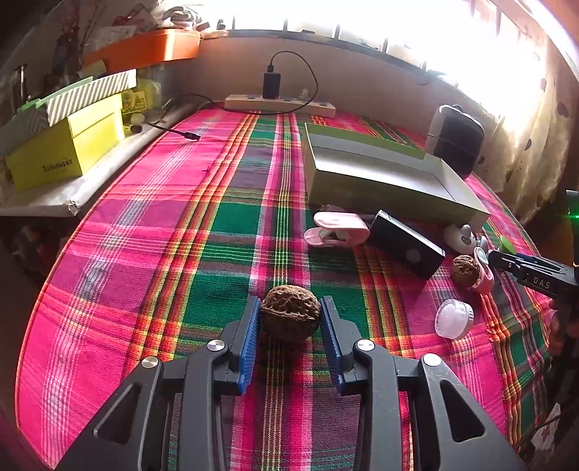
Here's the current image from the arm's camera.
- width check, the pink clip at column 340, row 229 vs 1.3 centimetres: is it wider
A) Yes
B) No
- A
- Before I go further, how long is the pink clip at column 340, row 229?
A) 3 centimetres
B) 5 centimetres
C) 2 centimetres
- B
